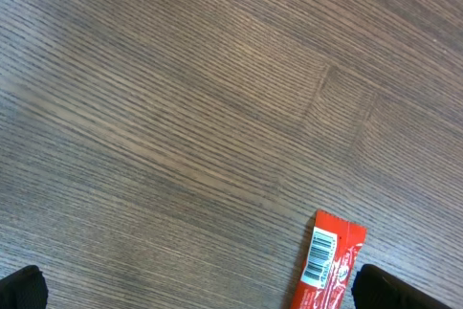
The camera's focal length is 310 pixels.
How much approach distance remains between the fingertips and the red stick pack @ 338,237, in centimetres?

~7.7 centimetres

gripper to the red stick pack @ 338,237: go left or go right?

Right

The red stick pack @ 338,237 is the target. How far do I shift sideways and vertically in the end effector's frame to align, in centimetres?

8.1 centimetres to the right / 4.3 centimetres down

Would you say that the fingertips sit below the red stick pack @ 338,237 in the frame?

Yes

